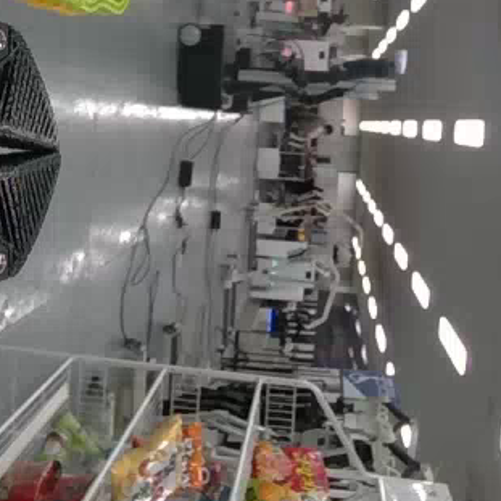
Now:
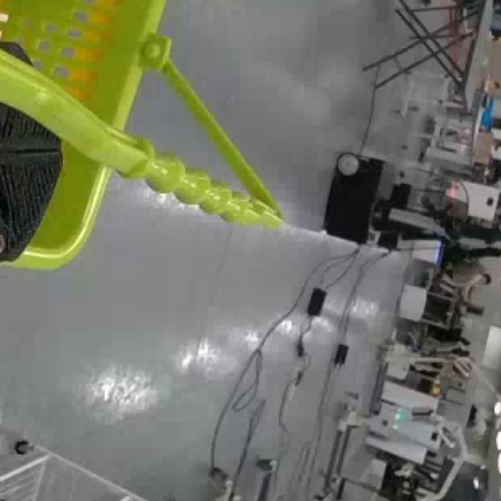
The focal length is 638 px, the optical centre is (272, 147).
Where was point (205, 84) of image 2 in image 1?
out of view
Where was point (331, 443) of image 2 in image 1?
[221, 302]
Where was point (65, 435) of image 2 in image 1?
out of view
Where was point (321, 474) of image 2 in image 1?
[218, 329]
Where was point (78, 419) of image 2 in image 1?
out of view
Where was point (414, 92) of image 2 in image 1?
out of view
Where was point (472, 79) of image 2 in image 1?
out of view
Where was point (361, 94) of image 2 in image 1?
out of view
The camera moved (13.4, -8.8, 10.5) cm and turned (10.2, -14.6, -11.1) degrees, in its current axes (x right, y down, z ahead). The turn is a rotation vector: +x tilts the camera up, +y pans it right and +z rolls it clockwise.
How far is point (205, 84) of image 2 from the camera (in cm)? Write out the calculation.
Match in image 1: out of view, so can't triangulate
Depth: about 245.5 cm
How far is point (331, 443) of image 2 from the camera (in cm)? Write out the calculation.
Match in image 1: (221, 302)
Lens distortion: small
Without the rotation = (221, 302) rotated by (-10.2, 14.6, 11.1) degrees = (343, 433)
Disparity in x = 343 - 331 = 12 px
Pixels from centre = 343 - 272 = 71 px
Depth = (focal length * move right - pixels from centre * move ahead) / disparity = (638 * 13.4 - 71 * 10.5) / 12 = (8549.2 - 745.5) / 12 = 7803.7 / 12 = 650.3 cm
